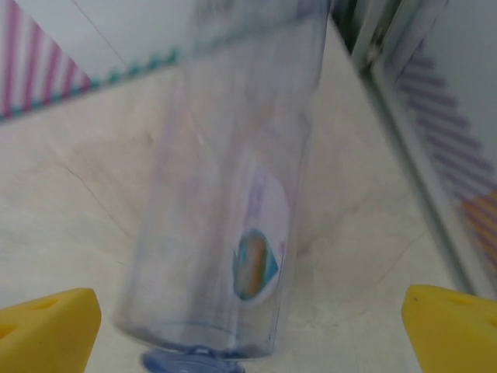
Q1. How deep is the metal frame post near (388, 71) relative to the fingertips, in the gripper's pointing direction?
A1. 12.8 cm.

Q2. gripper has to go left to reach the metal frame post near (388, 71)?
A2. Nope.

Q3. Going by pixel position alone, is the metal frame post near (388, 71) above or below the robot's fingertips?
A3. Above.

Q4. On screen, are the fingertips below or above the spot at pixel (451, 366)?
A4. Above.

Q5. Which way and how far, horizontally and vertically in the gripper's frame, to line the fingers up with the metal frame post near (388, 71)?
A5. Right by 8.5 cm, up by 5.5 cm.

